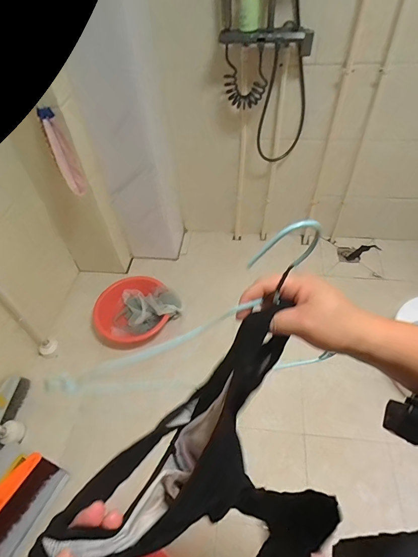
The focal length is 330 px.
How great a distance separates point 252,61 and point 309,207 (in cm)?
78.7

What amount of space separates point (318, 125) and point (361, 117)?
17.2 centimetres

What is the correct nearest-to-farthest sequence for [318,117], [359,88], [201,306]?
[359,88], [318,117], [201,306]

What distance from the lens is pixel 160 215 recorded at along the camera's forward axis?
5.731 feet

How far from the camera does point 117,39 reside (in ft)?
3.901

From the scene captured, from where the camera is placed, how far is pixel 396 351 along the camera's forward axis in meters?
0.289

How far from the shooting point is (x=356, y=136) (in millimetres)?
1443

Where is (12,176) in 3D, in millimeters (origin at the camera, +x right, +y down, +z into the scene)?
(-828, -431, 1408)

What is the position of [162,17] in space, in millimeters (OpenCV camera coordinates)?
(-158, -893, 1146)

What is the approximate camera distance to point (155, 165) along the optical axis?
62.40 inches

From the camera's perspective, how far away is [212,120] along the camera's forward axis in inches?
57.37

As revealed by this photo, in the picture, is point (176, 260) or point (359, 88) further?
point (176, 260)

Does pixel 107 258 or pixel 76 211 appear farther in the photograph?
pixel 107 258

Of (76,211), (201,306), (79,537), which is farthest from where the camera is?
(201,306)

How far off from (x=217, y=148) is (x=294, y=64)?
18.12 inches

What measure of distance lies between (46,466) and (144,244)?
1.067 m

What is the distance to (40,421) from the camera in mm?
1285

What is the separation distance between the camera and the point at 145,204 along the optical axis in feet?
5.518

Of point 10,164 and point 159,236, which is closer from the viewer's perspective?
point 10,164

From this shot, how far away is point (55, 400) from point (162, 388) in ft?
1.392

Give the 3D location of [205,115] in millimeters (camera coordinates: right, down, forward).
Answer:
(-14, -702, 1441)

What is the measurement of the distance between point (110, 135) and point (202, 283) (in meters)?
0.915

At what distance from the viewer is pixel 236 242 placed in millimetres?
1932
